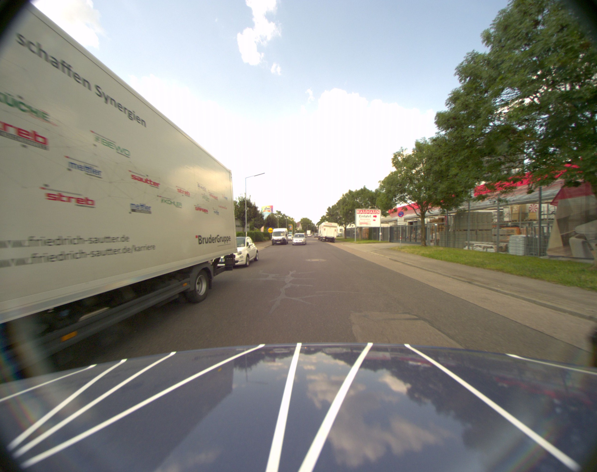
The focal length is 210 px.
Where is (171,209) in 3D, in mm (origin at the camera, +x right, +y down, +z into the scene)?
(-2297, -514, 3754)

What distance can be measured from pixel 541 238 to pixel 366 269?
11002mm

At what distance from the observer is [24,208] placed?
5.88ft

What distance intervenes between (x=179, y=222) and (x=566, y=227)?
16.9 meters

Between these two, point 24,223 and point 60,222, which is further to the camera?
point 60,222

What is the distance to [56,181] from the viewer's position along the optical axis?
203 cm

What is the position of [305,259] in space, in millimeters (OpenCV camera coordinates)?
(392, 1361, 13254)

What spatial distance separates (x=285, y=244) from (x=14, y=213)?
92.6 feet

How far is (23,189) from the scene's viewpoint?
1.79m

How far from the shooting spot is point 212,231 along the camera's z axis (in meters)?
5.40

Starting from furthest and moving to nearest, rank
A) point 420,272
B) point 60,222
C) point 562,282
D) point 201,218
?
point 420,272 → point 562,282 → point 201,218 → point 60,222

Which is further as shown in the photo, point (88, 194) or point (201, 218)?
point (201, 218)

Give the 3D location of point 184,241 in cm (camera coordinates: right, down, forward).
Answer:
(-226, 5, 413)

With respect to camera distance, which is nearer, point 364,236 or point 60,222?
point 60,222

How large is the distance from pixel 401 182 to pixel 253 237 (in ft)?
82.9

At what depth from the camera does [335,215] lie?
2009 inches

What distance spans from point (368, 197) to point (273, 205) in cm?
2434

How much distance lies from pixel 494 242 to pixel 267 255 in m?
19.2

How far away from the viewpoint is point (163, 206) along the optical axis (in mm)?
3554

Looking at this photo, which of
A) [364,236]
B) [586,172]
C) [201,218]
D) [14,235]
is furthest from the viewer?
[364,236]

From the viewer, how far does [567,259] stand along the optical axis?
10474mm

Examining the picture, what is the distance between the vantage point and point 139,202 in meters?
3.05

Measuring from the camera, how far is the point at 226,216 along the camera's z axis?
647 centimetres
